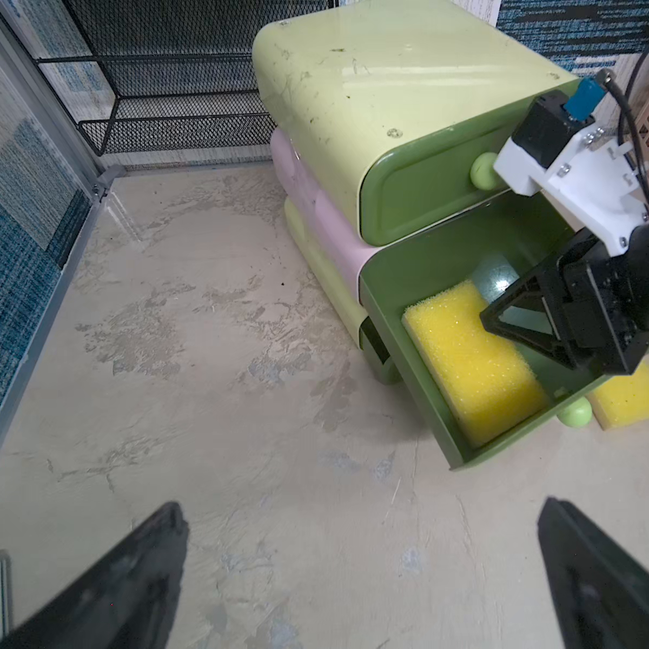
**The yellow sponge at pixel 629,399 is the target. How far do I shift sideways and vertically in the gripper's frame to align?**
right: 24.6 centimetres, down: 13.4 centimetres

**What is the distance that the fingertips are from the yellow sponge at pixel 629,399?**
roughly 35.0 centimetres

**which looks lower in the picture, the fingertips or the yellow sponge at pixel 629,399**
the fingertips

